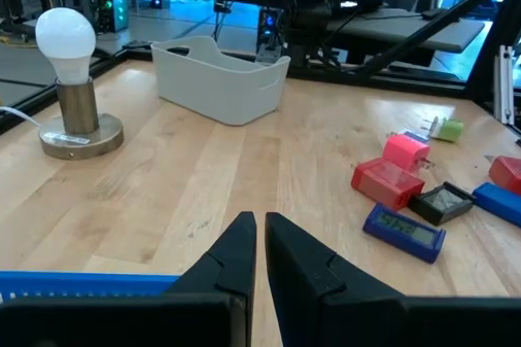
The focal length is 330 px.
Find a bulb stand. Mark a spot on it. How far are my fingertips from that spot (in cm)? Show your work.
Where the fingertips would meet: at (259, 223), depth ≈ 11.0 cm
Bulb stand: at (79, 135), depth ≈ 39.9 cm
Ahead = object depth - fingertip depth = 39.9 - 11.0 = 28.9 cm
Right of the fingertips ≈ -18.8 cm
Down from the fingertips ≈ -5.5 cm
Straight-line distance = √(ahead² + right² + down²) = √(28.9² + (-18.8)² + (-5.5)²) = 34.9 cm
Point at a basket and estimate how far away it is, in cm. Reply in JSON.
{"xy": [223, 85], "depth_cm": 46.2}
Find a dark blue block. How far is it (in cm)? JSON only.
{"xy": [517, 209], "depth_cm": 33.8}
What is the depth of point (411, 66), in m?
0.858
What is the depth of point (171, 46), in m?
0.590
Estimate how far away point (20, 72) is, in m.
2.911
